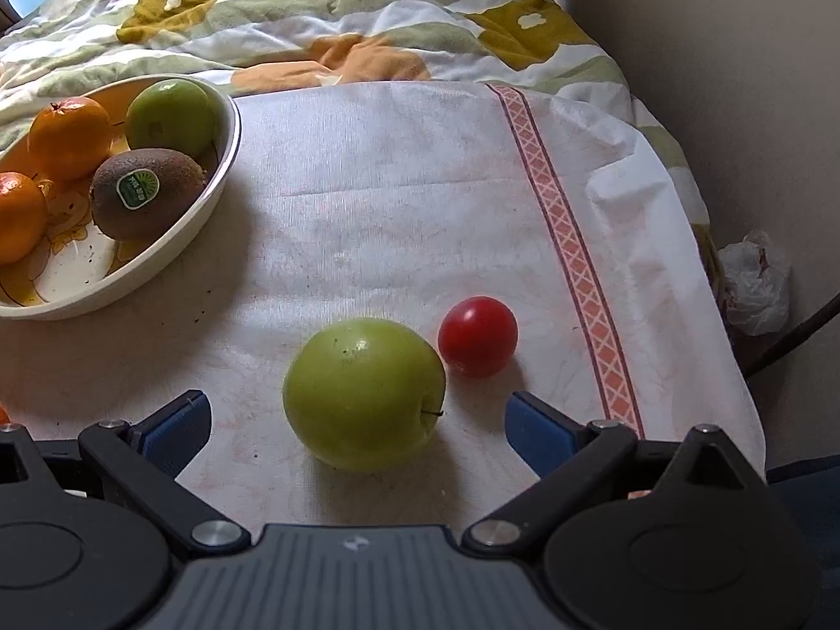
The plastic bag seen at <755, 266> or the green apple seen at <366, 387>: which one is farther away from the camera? the plastic bag
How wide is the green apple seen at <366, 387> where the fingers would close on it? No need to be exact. 51 mm
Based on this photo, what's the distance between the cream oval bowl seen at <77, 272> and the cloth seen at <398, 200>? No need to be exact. 181 mm
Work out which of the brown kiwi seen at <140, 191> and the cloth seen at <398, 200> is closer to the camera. the brown kiwi
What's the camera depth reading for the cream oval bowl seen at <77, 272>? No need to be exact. 230 mm
